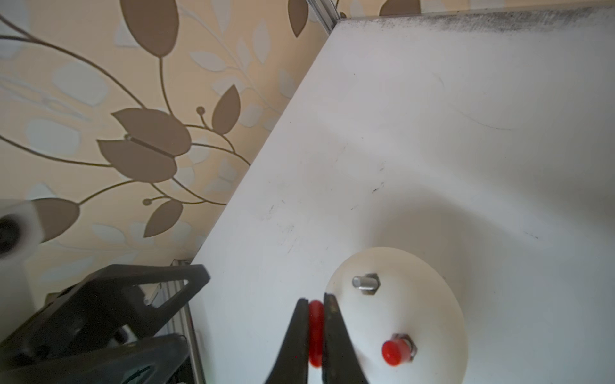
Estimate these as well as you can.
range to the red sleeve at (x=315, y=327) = 7.5cm
